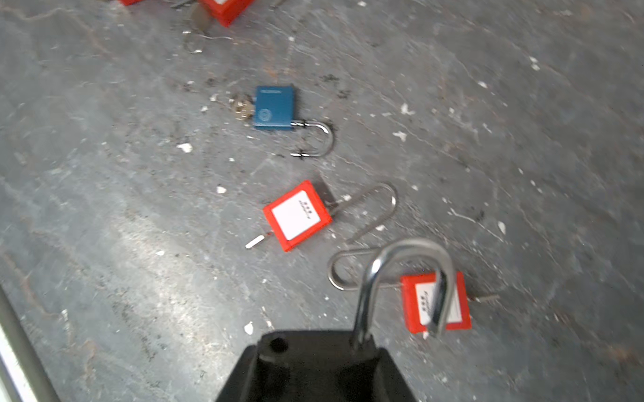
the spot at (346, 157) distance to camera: 0.283 m.
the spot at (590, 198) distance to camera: 0.275 m.
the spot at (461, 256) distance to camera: 0.269 m.
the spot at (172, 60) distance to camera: 0.301 m.
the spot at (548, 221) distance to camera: 0.272 m.
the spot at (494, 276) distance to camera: 0.267 m.
